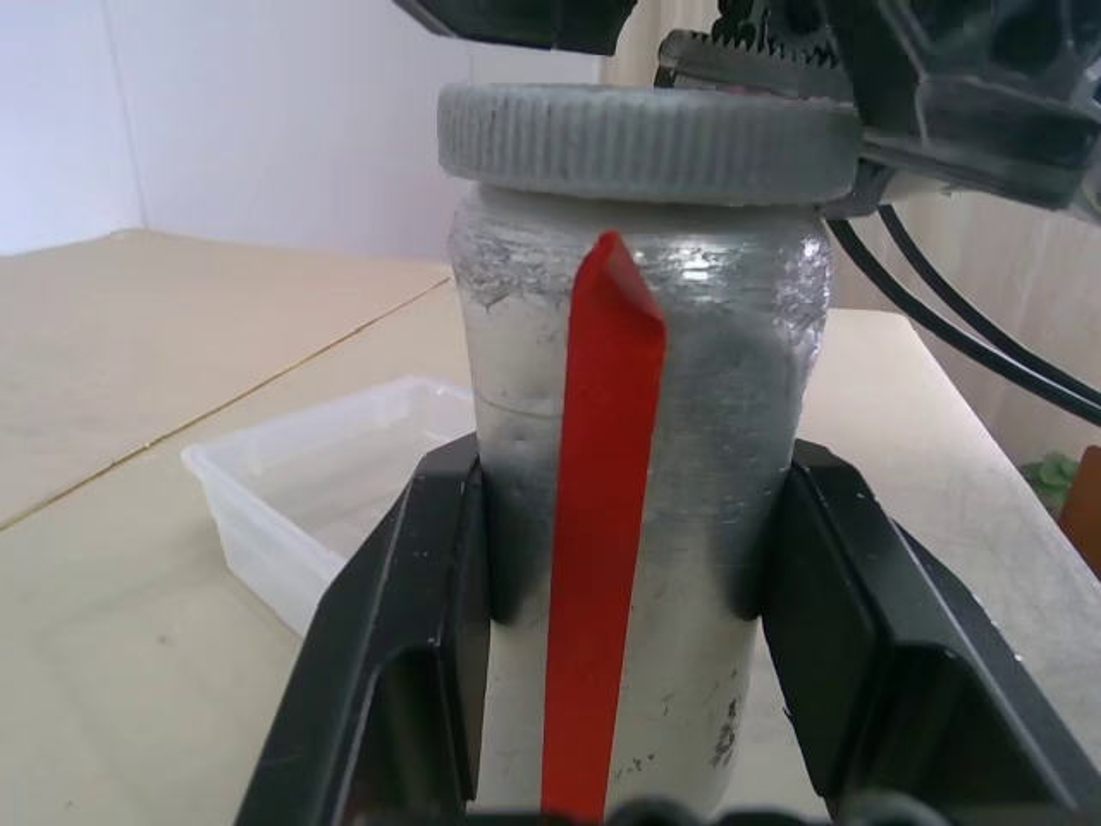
(1) What is the depth value of the box at [319, 493]?
Solution: 26.6 centimetres.
(2) Using depth, how far is the box at [319, 493] from the lid at [644, 141]?
Solution: 23.5 centimetres.
(3) What is the real-world size of the lid at [644, 141] at its longest?
Solution: 4.3 centimetres.
(4) Give me the depth of the jar at [637, 517].
Solution: 7.0 centimetres.
